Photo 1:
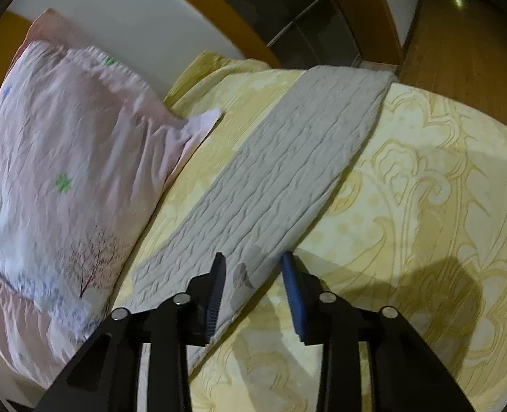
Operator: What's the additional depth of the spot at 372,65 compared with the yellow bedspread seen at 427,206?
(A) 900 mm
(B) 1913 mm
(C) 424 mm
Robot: (A)
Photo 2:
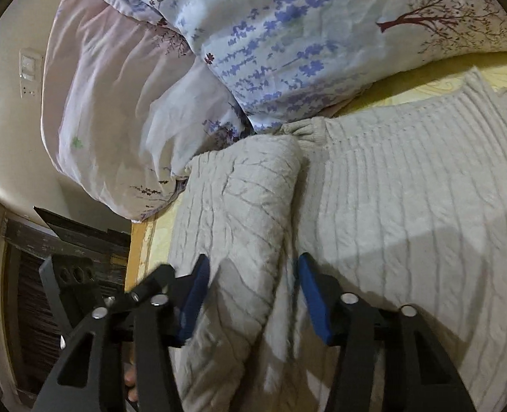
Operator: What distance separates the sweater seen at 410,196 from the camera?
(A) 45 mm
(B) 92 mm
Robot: (B)
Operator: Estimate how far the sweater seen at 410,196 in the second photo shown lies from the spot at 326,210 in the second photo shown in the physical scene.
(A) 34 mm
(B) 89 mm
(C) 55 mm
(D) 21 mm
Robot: (C)
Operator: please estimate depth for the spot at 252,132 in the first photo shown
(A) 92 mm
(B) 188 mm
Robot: (B)
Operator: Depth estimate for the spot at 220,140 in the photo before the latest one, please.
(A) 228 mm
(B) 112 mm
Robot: (A)
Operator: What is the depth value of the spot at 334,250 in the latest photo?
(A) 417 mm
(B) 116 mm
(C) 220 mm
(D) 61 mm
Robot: (B)
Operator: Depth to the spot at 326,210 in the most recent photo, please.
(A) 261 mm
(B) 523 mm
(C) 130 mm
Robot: (C)
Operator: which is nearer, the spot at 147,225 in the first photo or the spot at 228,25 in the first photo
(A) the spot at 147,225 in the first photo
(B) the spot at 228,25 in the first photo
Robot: (A)
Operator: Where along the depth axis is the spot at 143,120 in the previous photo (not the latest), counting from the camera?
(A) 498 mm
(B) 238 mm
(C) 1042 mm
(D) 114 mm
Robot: (B)
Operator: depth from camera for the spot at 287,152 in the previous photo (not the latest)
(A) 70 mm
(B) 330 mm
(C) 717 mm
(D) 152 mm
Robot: (D)
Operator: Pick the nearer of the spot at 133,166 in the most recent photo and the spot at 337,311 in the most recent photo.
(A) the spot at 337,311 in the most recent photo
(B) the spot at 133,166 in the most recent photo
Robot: (A)
